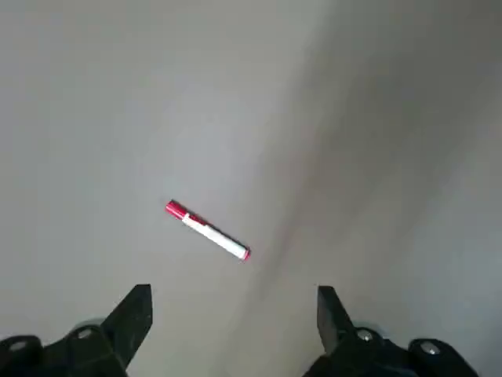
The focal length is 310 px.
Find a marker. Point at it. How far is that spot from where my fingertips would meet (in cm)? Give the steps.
Where the fingertips would meet: pixel (236, 291), depth ≈ 15.6 cm
Marker: pixel (175, 208), depth ≈ 43.4 cm
Forward = object depth − fingertip depth = 43.4 − 15.6 = 27.8 cm
Right of the fingertips ≈ -10.1 cm
Down from the fingertips ≈ -2.8 cm
Total distance = √(forward² + right² + down²) = √(27.8² + (-10.1)² + (-2.8)²) = 29.7 cm
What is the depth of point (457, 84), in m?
0.38
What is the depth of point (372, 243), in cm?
44.1
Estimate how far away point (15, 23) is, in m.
0.39
